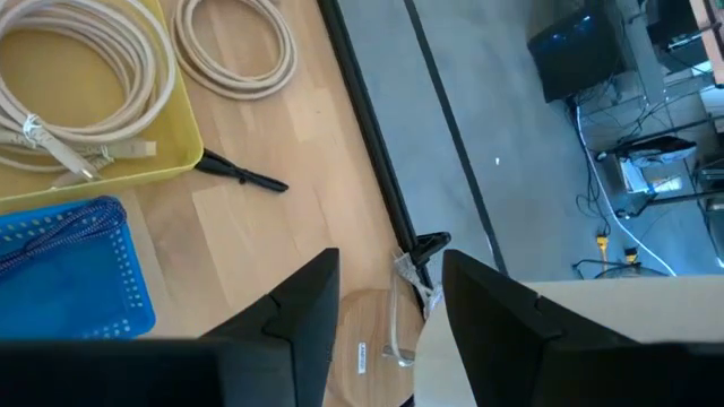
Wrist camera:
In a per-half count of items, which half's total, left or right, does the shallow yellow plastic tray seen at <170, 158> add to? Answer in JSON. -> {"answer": "left"}
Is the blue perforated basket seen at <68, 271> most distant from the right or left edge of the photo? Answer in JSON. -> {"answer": "right"}
